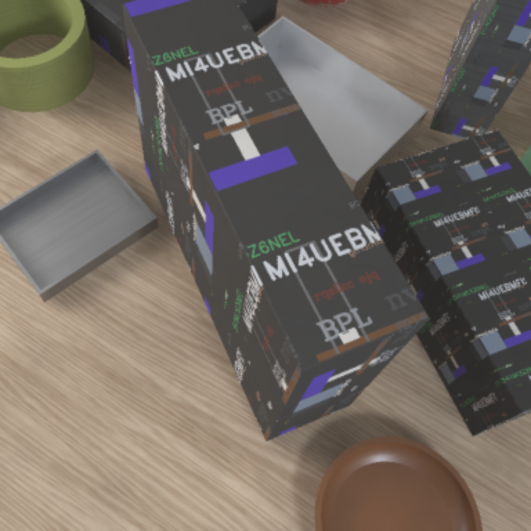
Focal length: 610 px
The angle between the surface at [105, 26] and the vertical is 1°.
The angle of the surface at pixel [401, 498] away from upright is 90°.
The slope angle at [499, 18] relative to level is 90°.
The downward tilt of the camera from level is 63°.
